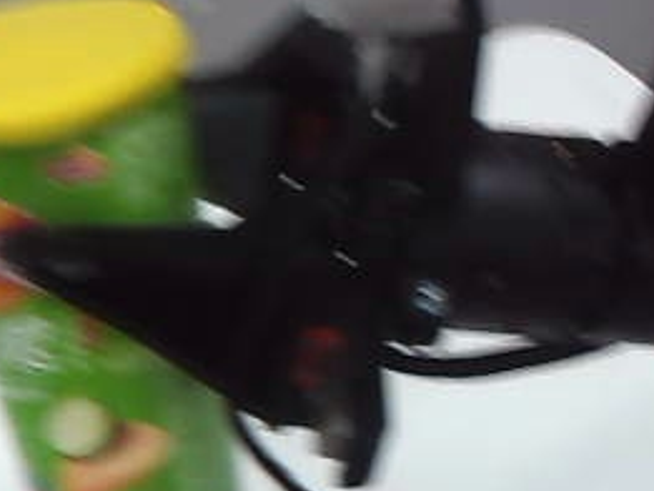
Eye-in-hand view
depth of pixel (x=111, y=219)
No need to be exact.

Pixel (x=111, y=219) appears at a camera distance of 265 mm.

depth of pixel (x=216, y=81)
No need to be exact.

Pixel (x=216, y=81) appears at a camera distance of 325 mm.

depth of pixel (x=73, y=394)
No need to be exact.

Pixel (x=73, y=394) appears at a camera distance of 291 mm.

